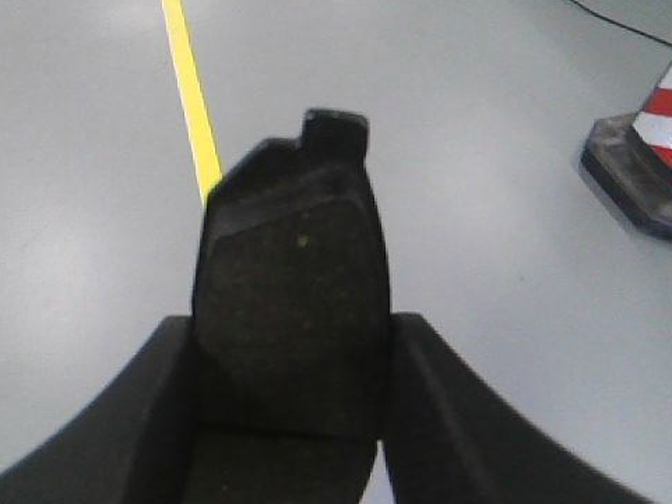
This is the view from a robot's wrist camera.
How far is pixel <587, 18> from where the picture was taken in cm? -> 199 centimeters
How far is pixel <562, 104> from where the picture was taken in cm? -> 173 centimeters
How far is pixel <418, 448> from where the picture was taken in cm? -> 11 centimeters
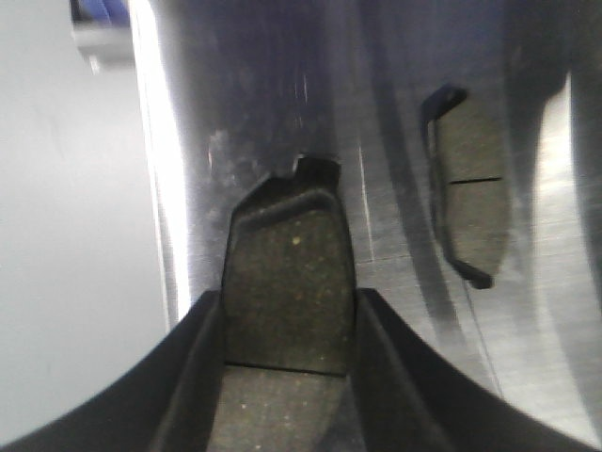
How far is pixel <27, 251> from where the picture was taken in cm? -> 94 centimeters
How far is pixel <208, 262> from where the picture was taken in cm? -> 28 centimeters
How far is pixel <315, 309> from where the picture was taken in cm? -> 12 centimeters
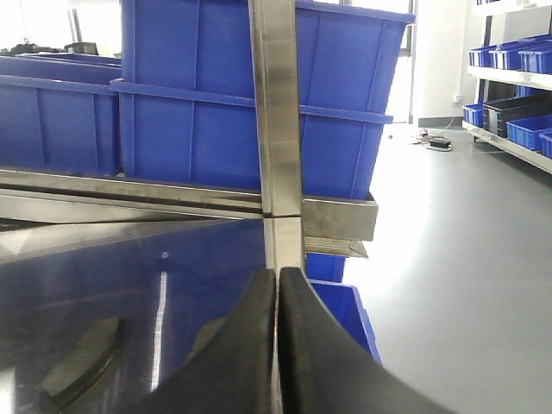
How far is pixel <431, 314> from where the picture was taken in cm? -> 190 centimeters
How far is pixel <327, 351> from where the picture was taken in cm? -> 8 centimeters
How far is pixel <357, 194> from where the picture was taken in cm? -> 76 centimeters
